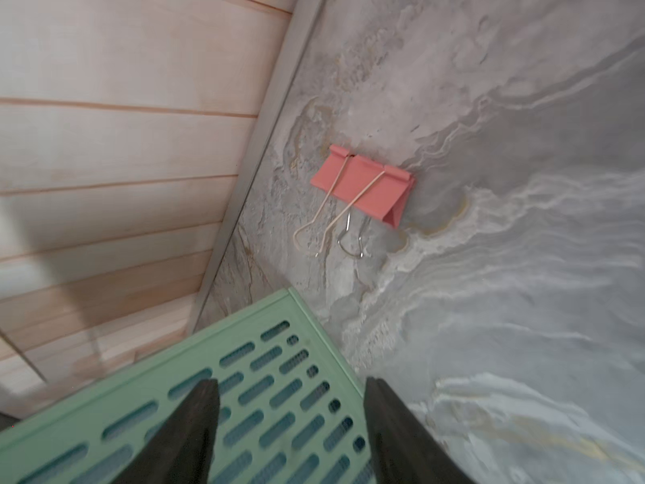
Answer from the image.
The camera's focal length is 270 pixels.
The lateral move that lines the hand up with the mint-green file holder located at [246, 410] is 2.9 centimeters to the left.
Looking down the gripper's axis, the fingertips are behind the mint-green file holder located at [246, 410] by 3.7 centimeters.
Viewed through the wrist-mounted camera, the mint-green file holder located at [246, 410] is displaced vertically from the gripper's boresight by 6.7 centimeters down.
